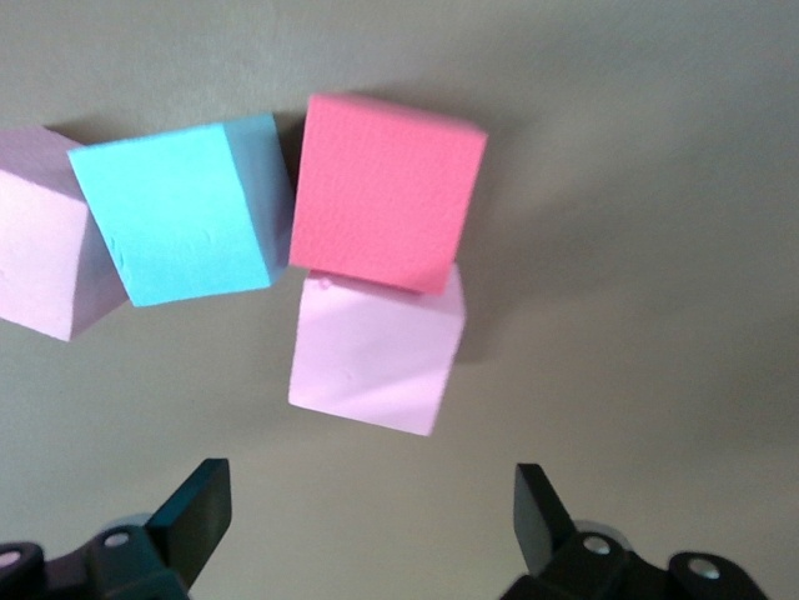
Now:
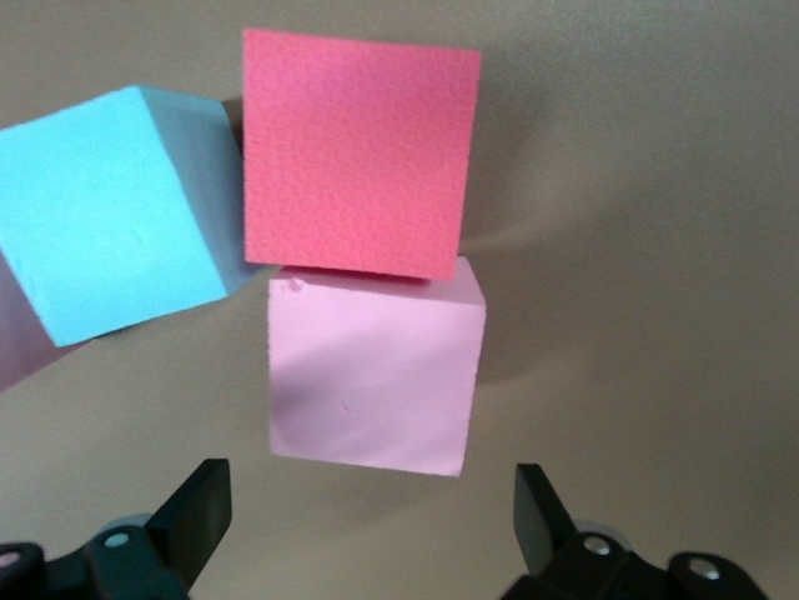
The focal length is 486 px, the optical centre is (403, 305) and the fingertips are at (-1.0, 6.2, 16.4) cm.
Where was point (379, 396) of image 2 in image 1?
[375, 371]
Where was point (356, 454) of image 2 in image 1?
[353, 411]
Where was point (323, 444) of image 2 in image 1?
[329, 402]
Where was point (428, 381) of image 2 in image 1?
[414, 367]
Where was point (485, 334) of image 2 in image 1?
[461, 337]
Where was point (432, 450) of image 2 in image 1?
[410, 416]
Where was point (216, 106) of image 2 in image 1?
[268, 120]
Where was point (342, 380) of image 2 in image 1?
[350, 357]
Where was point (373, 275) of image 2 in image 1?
[384, 285]
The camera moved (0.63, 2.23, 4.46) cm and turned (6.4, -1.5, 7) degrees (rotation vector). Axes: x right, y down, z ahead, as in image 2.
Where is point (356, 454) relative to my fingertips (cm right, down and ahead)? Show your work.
Match in image 1: (353, 411)
Lens distortion: small
Corrected for the turn = (353, 411) rotated by (-6.4, 1.5, -7) degrees = (381, 474)
Shift in x = 381 - 356 = 25 px
Pixels from centre = 381 - 403 = -22 px
Depth = (focal length × move right - pixels from centre × move ahead) / shift = (486 × 0.63 - (-22) × 4.46) / 25 = (306.18 - (-98.12)) / 25 = 404.3 / 25 = 16.2 cm
Right of the camera = (x - centre x) × depth / focal length = (356 - 403) × 16.2 / 486 = -1.6 cm
Down from the camera = (y - centre y) × depth / focal length = (454 - 305) × 16.2 / 486 = 5.0 cm
From the fingertips = (right, down, depth) - fingertips = (-1.6, 5.0, 16.2) - (-1.0, 6.2, 16.4) = (-0.6, -1.2, -0.2) cm
Is that point where the fingertips would close? maybe
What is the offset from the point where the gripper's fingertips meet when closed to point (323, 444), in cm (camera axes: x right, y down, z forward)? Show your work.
Match in image 1: (329, 402)
Lens distortion: small
Corrected for the turn = (329, 402) rotated by (-6.4, 1.5, -7) degrees = (356, 467)
Shift in x = 356 - 323 = 33 px
Pixels from centre = 356 - 403 = -47 px
Depth = (focal length × move right - pixels from centre × move ahead) / shift = (486 × 0.63 - (-47) × 4.46) / 33 = (306.18 - (-209.62)) / 33 = 515.8 / 33 = 15.6 cm
Right of the camera = (x - centre x) × depth / focal length = (323 - 403) × 15.6 / 486 = -2.6 cm
Down from the camera = (y - centre y) × depth / focal length = (444 - 305) × 15.6 / 486 = 4.5 cm
From the fingertips = (right, down, depth) - fingertips = (-2.6, 4.5, 15.6) - (-1.0, 6.2, 16.4) = (-1.6, -1.7, -0.8) cm
Is that point where the fingertips would close? no
